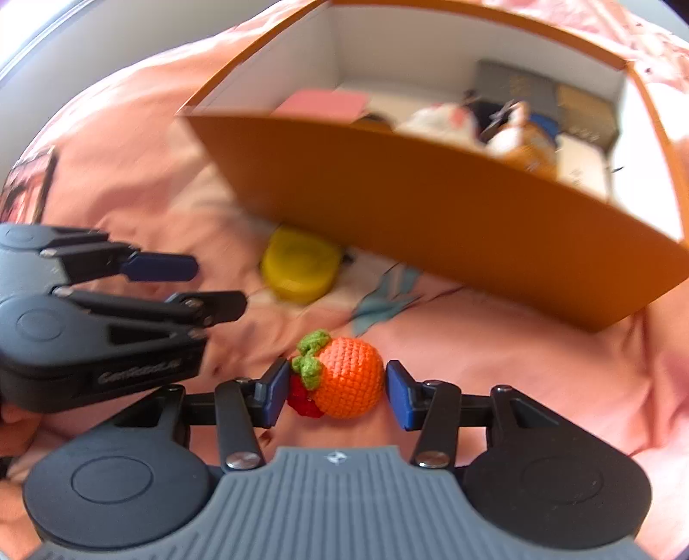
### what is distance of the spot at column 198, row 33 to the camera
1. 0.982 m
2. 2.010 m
1

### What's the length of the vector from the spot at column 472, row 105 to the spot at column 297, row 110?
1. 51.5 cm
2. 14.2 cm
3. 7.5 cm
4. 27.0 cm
2

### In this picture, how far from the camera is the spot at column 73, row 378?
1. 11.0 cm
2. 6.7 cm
2

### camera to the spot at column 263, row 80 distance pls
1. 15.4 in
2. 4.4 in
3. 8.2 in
3

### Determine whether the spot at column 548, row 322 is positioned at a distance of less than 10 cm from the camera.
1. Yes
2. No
2

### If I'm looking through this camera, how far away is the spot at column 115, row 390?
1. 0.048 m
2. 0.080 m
2

